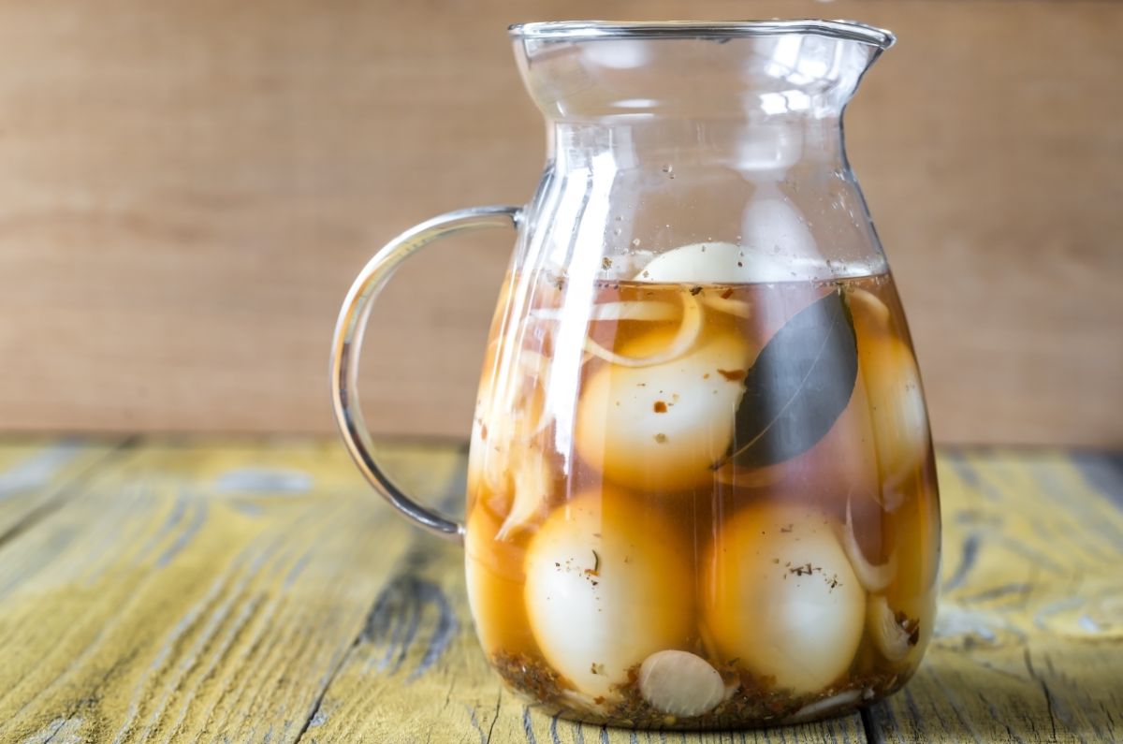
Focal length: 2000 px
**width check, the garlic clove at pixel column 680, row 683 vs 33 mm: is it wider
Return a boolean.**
false

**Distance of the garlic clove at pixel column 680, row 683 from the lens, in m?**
0.533 m

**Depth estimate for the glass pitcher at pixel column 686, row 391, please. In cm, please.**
52.3 cm

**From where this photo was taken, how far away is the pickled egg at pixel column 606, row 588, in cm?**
53.0 cm

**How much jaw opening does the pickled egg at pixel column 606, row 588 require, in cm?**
4.4 cm

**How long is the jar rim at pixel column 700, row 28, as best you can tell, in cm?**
10.1 cm

